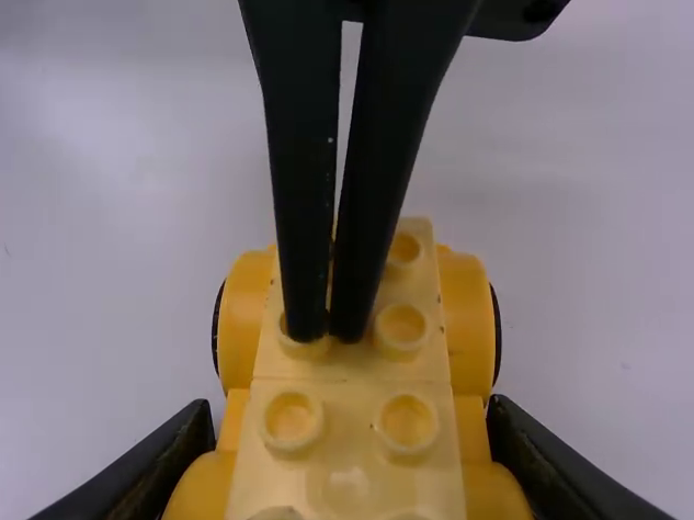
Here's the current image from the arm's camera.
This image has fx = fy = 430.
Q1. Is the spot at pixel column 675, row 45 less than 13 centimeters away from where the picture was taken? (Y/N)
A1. N

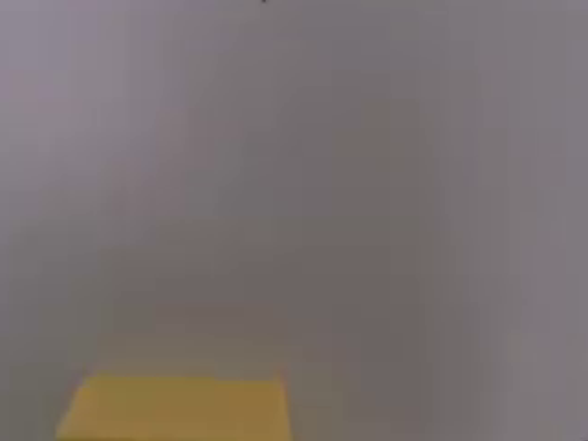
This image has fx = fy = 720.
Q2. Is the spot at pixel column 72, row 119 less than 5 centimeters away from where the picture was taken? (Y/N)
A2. N

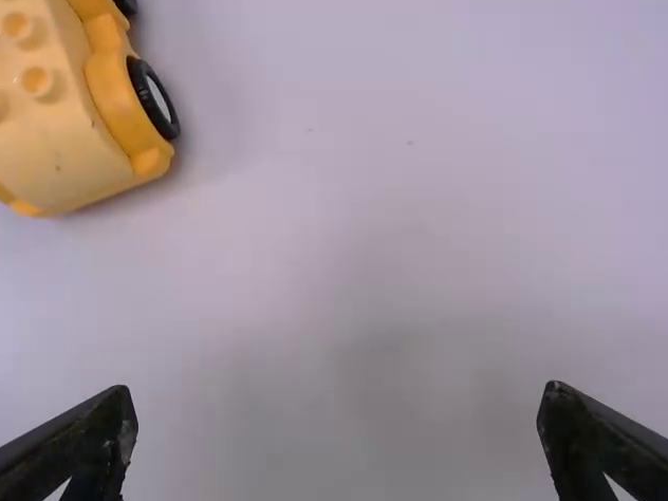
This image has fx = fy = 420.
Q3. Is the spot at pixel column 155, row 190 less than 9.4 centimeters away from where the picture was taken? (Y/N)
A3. N

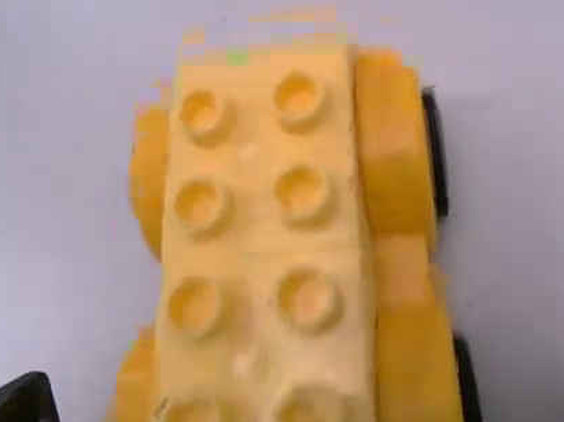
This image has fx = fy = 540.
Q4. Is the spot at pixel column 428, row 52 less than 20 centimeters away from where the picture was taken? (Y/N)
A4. Y

